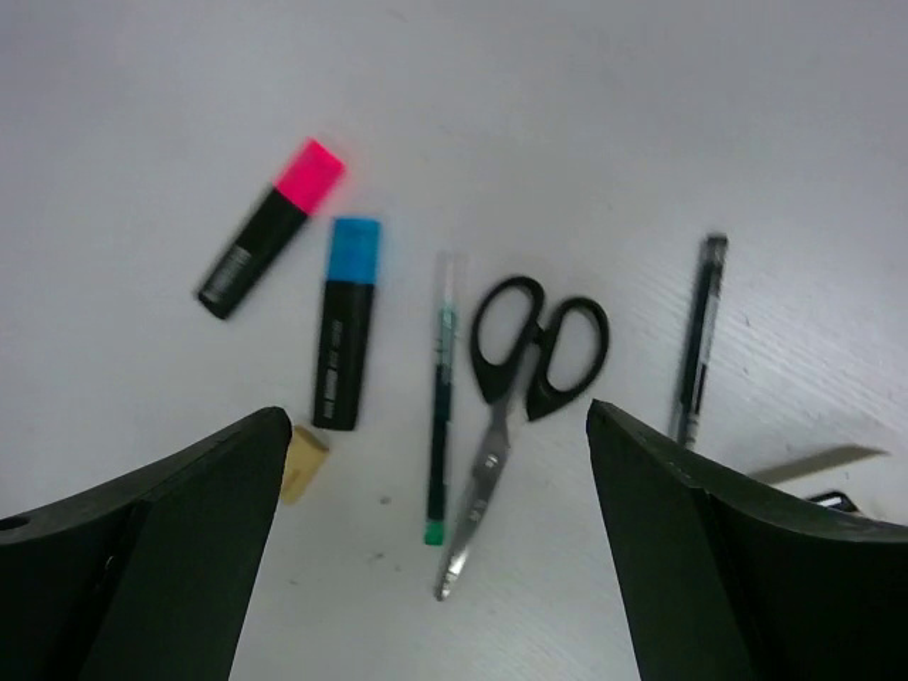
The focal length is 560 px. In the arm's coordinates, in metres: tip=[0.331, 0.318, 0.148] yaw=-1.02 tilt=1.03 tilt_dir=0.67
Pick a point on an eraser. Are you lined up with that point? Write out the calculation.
Eraser: at (307, 461)
Where the gripper would land if lowered straight down: (495, 421)
Gap right in the picture ≈ -0.091 m
Gap up in the picture ≈ -0.018 m
Picture right, in the arm's axes = (cos(yaw), sin(yaw)) = (cos(-1.02), sin(-1.02)) = (0.523, -0.852)
Picture up, in the arm's axes = (-sin(yaw), cos(yaw)) = (0.852, 0.523)
Move = gap right × picture right + gap up × picture up = -0.091 × (0.523, -0.852) + (-0.018) × (0.852, 0.523) = (-0.063, 0.068) m
Target = tip + move = (0.331, 0.318) + (-0.063, 0.068) = (0.268, 0.386) m
Distance to move = √((-0.063)² + 0.068²) = 0.093 m
Lined up (within 0.02 m)? 0.093 ≥ 0.02, so no
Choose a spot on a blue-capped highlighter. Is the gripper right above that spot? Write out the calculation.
Blue-capped highlighter: at (345, 329)
Where the gripper would land if lowered straight down: (495, 421)
Gap right in the picture ≈ -0.070 m
Gap up in the picture ≈ 0.045 m
Picture right, in the arm's axes = (cos(yaw), sin(yaw)) = (cos(-1.02), sin(-1.02)) = (0.523, -0.852)
Picture up, in the arm's axes = (-sin(yaw), cos(yaw)) = (0.852, 0.523)
Move = gap right × picture right + gap up × picture up = -0.070 × (0.523, -0.852) + 0.045 × (0.852, 0.523) = (0.002, 0.083) m
Target = tip + move = (0.331, 0.318) + (0.002, 0.083) = (0.333, 0.401) m
Distance to move = √(0.002² + 0.083²) = 0.083 m
Lined up (within 0.02 m)? 0.083 ≥ 0.02, so no
